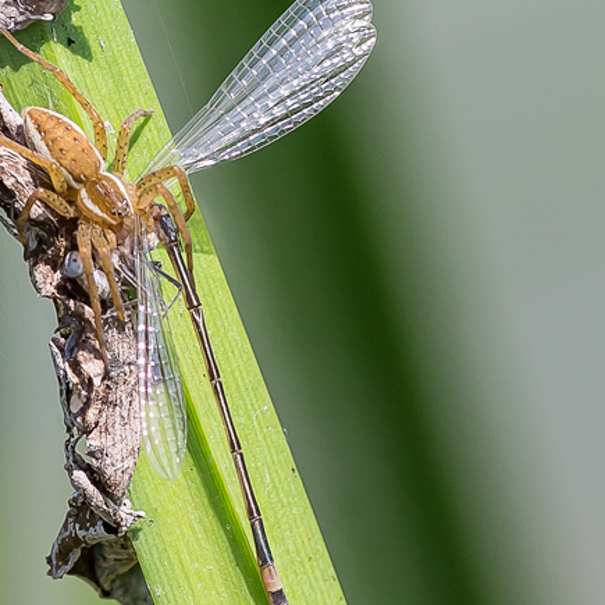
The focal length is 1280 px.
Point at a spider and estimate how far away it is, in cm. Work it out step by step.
Location: (93, 188)
Edge pixels: (3, 31), (123, 323)
Apparent size = √((123 - 3)² + (323 - 31)²) = 316 px
Physical size ≈ 1.7 cm
Distance from the camera = focal length · physical size / apparent size = 1280 · 1.7 / 316 = 6.9 cm
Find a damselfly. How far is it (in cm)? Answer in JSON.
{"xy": [168, 202], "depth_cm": 7.3}
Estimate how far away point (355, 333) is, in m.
0.085
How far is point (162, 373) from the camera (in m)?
0.064
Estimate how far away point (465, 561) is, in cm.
8.4
